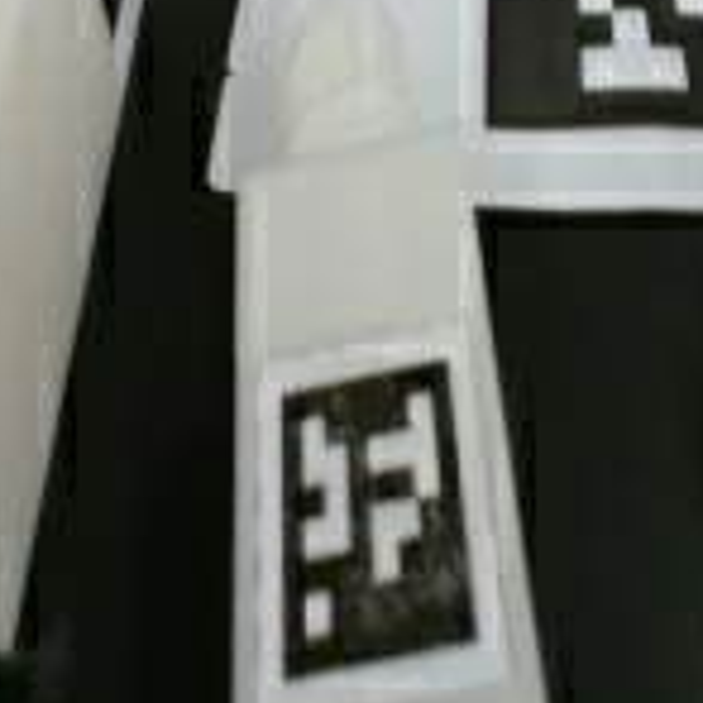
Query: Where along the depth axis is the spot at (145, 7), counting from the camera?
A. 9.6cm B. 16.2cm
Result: B
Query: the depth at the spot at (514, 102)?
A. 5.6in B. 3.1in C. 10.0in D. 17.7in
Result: A
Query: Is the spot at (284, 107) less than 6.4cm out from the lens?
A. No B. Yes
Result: A
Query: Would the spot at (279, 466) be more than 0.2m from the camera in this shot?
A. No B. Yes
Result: A
